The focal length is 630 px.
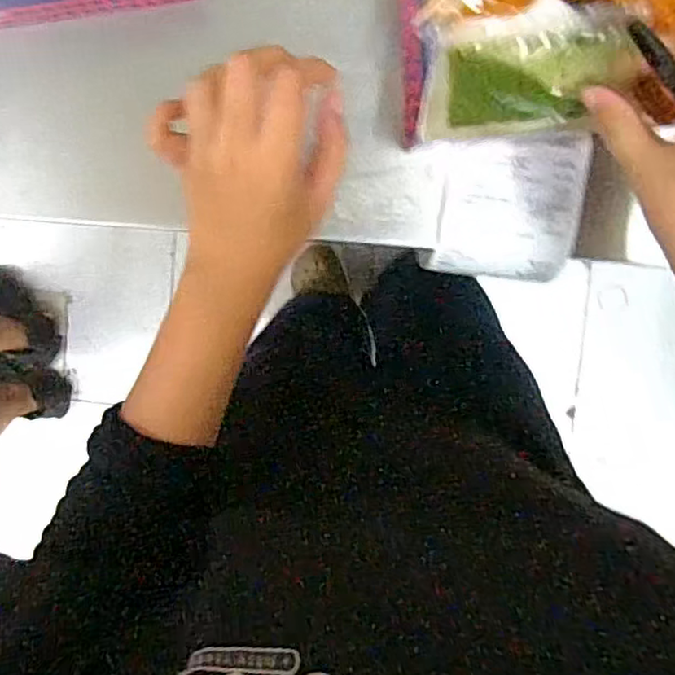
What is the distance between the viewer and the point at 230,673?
21.9 cm

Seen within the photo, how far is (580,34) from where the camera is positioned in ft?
1.043

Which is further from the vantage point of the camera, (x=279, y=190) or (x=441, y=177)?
(x=441, y=177)

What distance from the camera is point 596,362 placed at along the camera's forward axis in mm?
1302

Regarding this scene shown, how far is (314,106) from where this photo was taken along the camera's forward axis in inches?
11.81

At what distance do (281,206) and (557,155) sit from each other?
0.629 ft

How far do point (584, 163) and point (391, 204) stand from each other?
0.116 metres

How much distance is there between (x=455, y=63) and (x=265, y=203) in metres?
0.133

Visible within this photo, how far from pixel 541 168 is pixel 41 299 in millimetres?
1143

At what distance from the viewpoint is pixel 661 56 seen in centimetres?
28.3

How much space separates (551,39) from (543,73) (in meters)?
0.018

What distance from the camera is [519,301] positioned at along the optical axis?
1345 mm

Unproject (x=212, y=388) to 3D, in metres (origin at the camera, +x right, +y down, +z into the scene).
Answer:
(-0.071, 0.025, 0.343)

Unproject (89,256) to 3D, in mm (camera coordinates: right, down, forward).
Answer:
(-555, -187, 1306)

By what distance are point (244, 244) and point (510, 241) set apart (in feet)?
0.599

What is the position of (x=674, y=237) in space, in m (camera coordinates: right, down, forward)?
(0.147, -0.049, 0.310)

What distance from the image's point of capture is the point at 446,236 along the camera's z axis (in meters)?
0.407

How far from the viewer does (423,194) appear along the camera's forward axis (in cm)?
40.1

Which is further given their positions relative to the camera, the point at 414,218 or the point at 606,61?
the point at 414,218

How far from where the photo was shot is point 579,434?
135.5 cm
